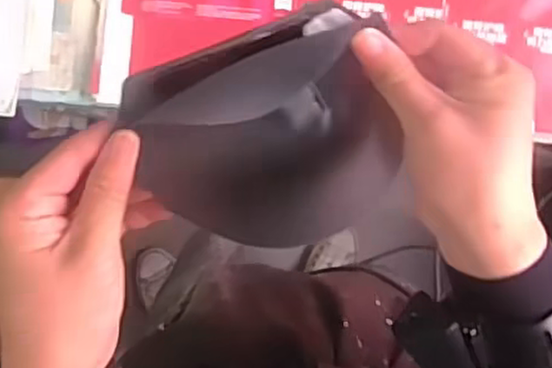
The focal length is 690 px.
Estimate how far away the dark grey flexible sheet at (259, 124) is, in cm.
34.8
